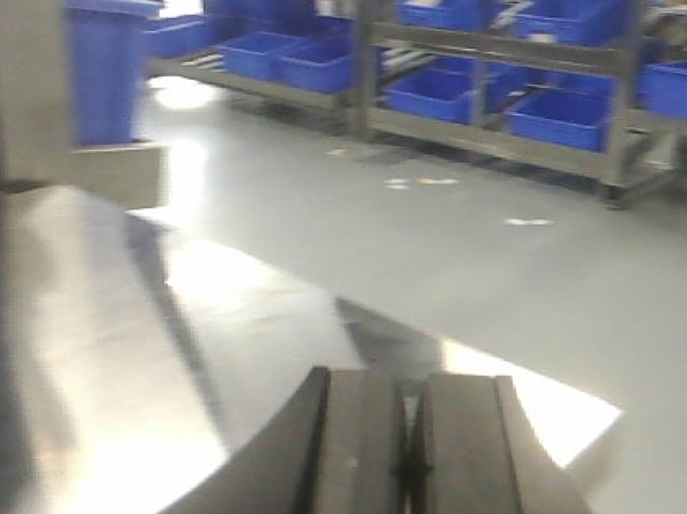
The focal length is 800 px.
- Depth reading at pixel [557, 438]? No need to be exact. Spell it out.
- Forty-two centimetres
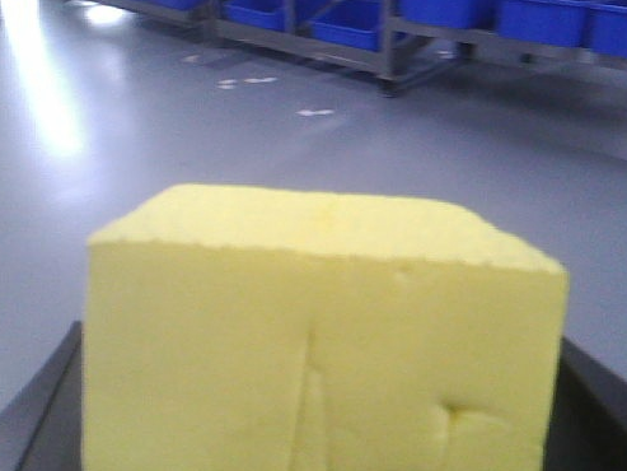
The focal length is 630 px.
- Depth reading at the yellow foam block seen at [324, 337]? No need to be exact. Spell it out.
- Eight centimetres
